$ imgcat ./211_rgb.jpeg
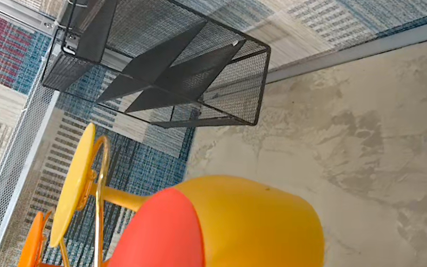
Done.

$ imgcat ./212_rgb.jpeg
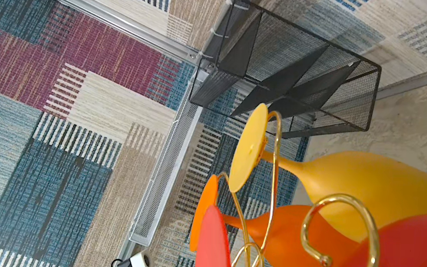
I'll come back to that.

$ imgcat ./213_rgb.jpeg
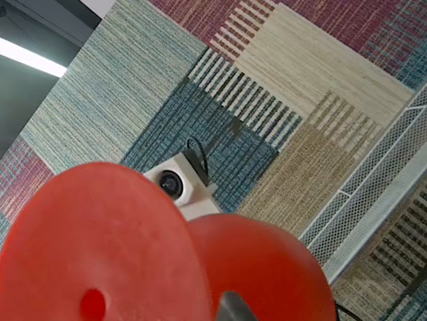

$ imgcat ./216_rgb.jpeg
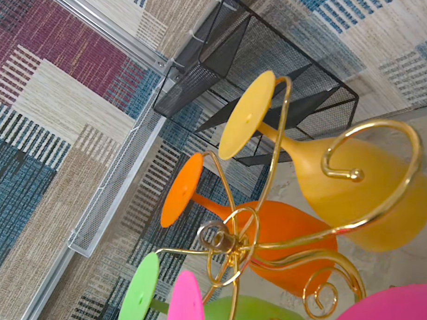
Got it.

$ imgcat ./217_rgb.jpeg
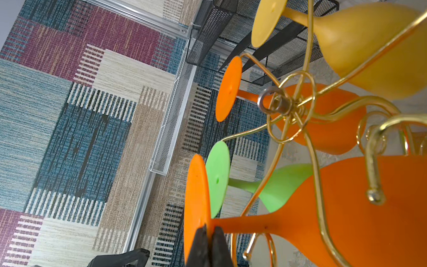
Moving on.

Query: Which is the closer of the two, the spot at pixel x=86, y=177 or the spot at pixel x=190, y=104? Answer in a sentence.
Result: Of the two, the spot at pixel x=86, y=177 and the spot at pixel x=190, y=104, the one nearest the camera is the spot at pixel x=86, y=177.
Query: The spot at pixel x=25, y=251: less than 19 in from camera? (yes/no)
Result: No.
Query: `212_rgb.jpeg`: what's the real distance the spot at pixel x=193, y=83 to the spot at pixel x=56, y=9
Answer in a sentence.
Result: The Euclidean distance from the spot at pixel x=193, y=83 to the spot at pixel x=56, y=9 measures 16.2 in.
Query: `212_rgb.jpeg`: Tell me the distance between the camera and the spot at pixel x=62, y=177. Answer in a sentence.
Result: From the lens, the spot at pixel x=62, y=177 is about 30.8 in away.
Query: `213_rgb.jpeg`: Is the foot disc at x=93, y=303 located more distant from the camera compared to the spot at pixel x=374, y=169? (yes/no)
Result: No.
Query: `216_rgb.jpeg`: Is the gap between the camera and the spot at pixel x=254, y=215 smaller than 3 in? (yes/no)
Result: No.
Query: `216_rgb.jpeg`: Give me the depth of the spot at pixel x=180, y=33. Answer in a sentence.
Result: The scene depth at the spot at pixel x=180, y=33 is 29.3 in.
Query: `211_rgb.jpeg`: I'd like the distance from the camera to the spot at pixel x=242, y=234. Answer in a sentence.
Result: The spot at pixel x=242, y=234 is at a depth of 9.3 in.
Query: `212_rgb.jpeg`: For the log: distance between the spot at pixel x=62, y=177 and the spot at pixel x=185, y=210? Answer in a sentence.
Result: A string stretched from the spot at pixel x=62, y=177 to the spot at pixel x=185, y=210 would measure 13.2 in.
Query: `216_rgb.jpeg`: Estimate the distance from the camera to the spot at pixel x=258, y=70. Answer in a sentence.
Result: The distance between the lens and the spot at pixel x=258, y=70 is 29.1 in.
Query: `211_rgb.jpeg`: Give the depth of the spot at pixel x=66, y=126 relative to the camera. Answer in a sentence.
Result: Measured from the camera, the spot at pixel x=66, y=126 is 31.5 in away.
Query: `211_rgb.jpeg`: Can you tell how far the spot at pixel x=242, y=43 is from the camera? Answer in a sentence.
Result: The image puts the spot at pixel x=242, y=43 at a depth of 21.8 in.
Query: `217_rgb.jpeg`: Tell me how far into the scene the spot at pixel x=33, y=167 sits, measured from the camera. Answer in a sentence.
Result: The z-distance from the camera to the spot at pixel x=33, y=167 is 25.3 in.
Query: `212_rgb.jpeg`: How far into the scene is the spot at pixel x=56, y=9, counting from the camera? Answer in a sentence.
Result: The distance between the lens and the spot at pixel x=56, y=9 is 32.5 in.
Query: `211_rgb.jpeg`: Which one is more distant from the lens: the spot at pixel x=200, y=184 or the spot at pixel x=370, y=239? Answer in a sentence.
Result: For the spot at pixel x=200, y=184 versus the spot at pixel x=370, y=239, the deeper object is the spot at pixel x=370, y=239.
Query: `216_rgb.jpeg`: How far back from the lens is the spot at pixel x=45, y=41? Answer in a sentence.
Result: Measured from the camera, the spot at pixel x=45, y=41 is 30.6 in away.
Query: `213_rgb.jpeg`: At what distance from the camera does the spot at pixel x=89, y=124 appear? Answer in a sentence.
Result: In camera coordinates, the spot at pixel x=89, y=124 has a depth of 33.6 in.
